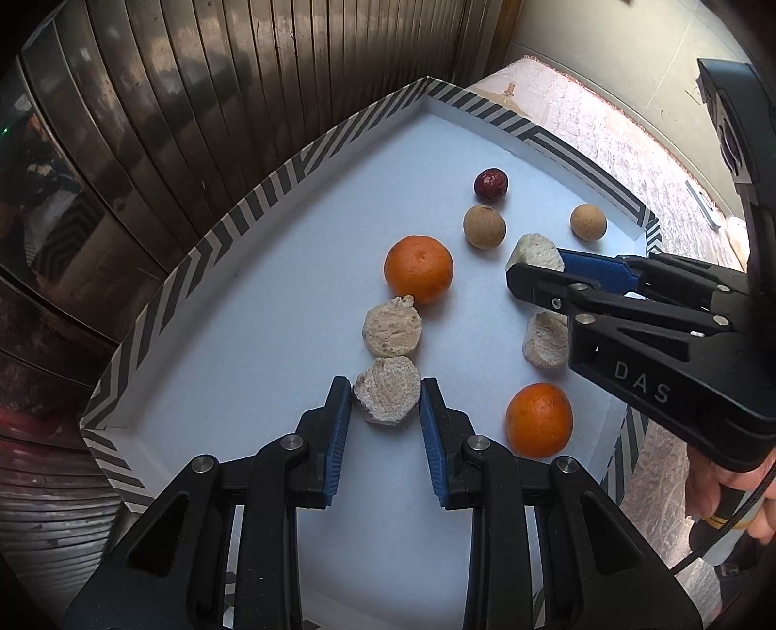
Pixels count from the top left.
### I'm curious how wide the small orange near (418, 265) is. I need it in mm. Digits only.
31

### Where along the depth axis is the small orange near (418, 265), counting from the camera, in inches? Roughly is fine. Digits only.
5

